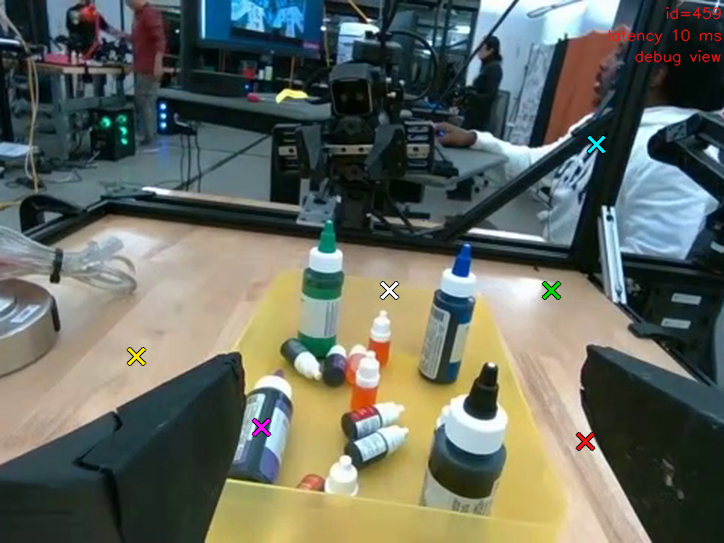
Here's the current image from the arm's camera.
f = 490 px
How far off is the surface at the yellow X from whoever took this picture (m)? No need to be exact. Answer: ~0.40 m
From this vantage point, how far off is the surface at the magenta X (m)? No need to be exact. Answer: ~0.28 m
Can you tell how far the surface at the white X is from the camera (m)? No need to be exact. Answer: ~0.46 m
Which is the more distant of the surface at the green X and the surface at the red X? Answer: the surface at the green X
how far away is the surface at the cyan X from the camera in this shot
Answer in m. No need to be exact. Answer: ~0.74 m
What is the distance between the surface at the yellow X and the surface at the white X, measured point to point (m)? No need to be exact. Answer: ~0.23 m
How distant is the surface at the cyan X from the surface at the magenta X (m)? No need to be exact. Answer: ~0.68 m
